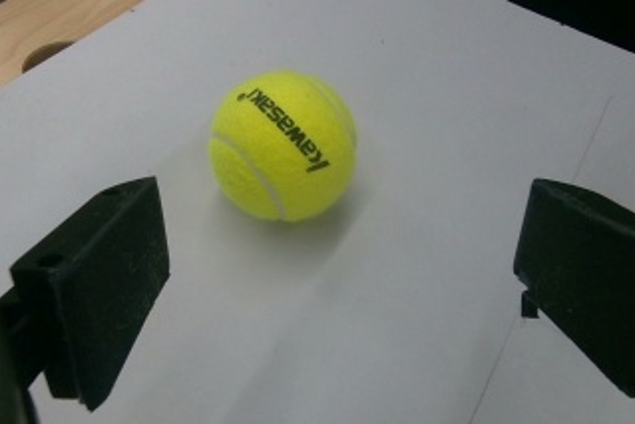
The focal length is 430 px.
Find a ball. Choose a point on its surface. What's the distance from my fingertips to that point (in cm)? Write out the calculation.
Where the fingertips would meet: pixel (332, 220), depth: about 10.8 cm
Ball: pixel (281, 146), depth: about 16.7 cm
Forward = object depth - fingertip depth = 16.7 - 10.8 = 5.9 cm
Right of the fingertips: about -1.7 cm
Down from the fingertips: about -3.1 cm
Total distance = sqrt(forward^2 + right^2 + down^2) = sqrt(5.9^2 + (-1.7)^2 + (-3.1)^2) = 6.9 cm
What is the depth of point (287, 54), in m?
0.285
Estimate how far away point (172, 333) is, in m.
0.182
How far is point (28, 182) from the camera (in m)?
0.213
